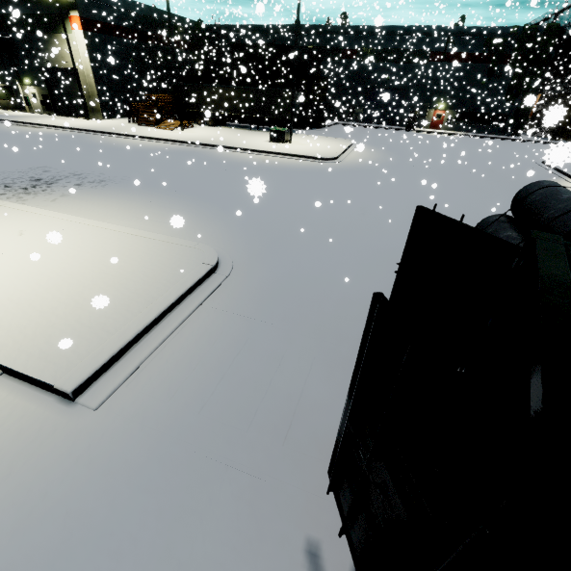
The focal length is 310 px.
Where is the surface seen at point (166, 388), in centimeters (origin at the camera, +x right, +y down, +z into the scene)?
(-202, 175, 520)

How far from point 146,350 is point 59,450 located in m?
1.94

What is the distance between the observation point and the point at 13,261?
25.6 feet

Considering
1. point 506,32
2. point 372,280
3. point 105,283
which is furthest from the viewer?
point 506,32

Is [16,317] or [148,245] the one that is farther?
[148,245]

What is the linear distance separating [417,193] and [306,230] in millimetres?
8399

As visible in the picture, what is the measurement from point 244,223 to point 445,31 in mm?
42901

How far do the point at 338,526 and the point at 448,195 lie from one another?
16414mm

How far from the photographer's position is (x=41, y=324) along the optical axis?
595cm

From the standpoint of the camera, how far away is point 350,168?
20408 mm

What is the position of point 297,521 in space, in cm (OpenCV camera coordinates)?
(14, 284, 373)

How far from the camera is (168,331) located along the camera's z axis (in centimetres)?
623

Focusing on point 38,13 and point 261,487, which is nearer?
point 261,487

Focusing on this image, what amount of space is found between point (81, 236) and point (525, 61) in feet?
163

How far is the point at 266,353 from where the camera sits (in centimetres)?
599

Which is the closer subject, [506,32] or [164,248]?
[164,248]

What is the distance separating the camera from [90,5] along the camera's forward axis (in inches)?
1140

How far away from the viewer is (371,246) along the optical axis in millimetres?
10396

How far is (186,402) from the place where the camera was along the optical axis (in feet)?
16.3

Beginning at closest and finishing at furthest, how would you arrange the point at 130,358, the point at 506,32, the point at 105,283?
1. the point at 130,358
2. the point at 105,283
3. the point at 506,32

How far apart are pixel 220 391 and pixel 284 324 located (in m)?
2.09

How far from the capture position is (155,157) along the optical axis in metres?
20.0

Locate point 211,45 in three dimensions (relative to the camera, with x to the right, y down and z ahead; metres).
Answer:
(-11.09, -35.73, 45.65)
